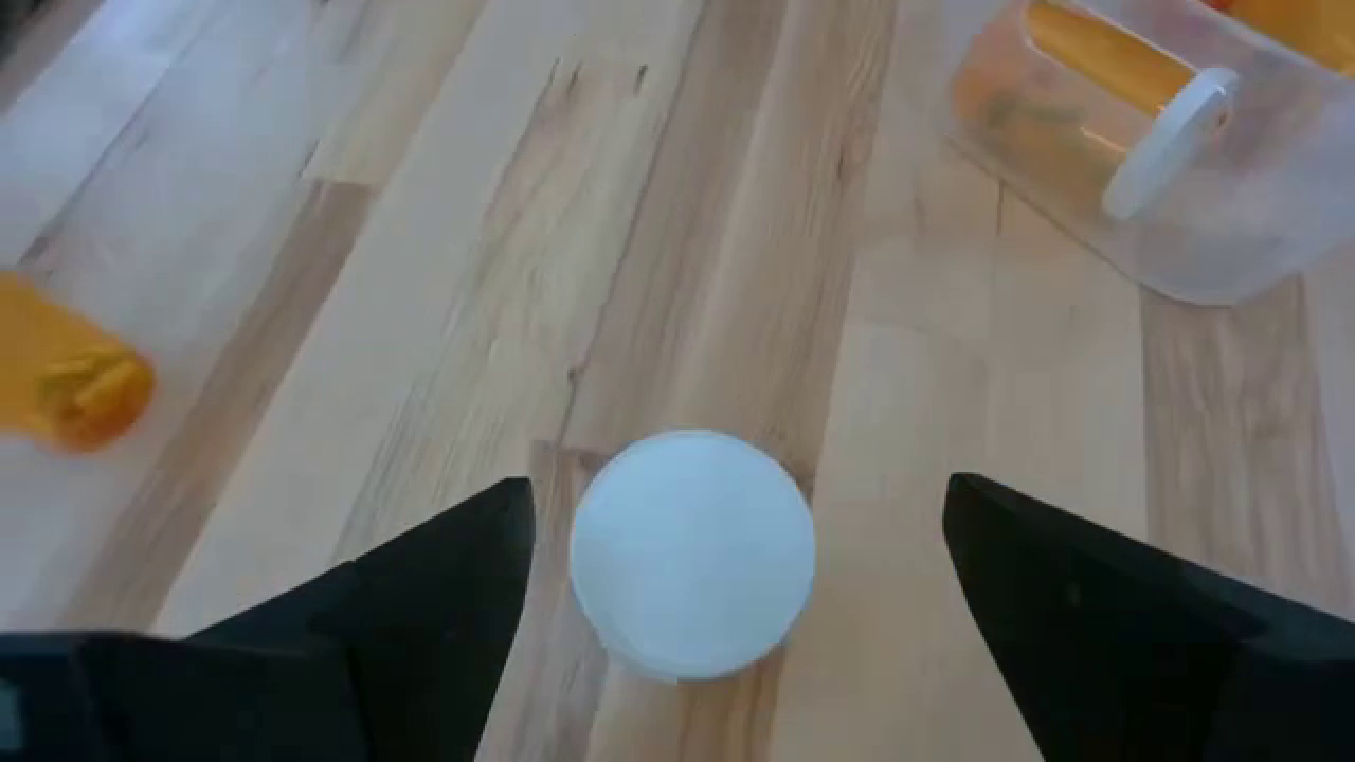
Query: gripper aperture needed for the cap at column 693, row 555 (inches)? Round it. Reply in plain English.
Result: The cap at column 693, row 555 has a width of 2 inches.
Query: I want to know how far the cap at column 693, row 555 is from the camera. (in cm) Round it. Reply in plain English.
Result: Relative to the camera, the cap at column 693, row 555 sits at a depth of 13 centimeters.
